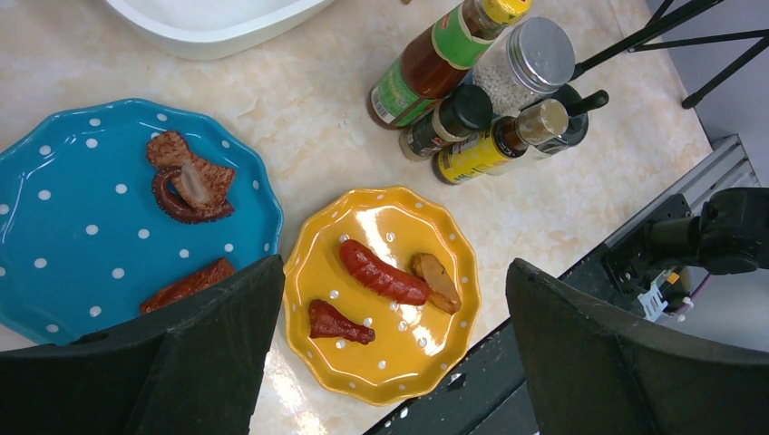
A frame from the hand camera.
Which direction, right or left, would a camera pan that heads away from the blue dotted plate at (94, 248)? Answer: right
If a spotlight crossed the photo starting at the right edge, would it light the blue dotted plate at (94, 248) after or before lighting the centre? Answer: after
